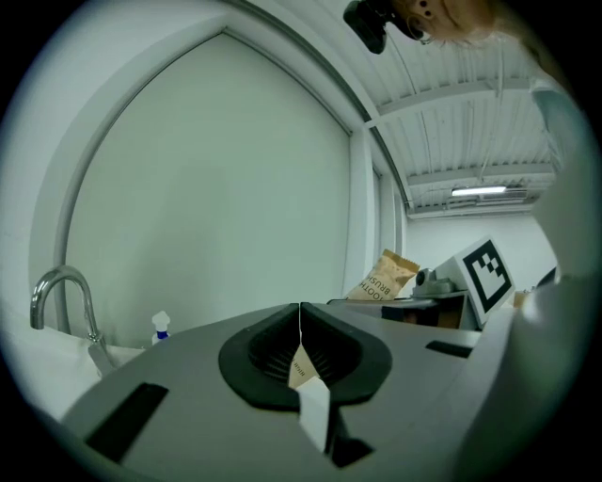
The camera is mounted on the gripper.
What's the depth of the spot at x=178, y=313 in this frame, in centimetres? Roughly 34 centimetres.
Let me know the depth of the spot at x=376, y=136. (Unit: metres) It's roughly 1.48 metres from the lens.
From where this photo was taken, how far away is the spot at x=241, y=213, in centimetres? About 53 centimetres.
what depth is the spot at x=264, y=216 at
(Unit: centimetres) Depth: 61 centimetres.
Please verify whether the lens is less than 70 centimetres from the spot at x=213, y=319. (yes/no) yes
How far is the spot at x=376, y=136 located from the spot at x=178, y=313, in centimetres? Estimated: 239 centimetres.
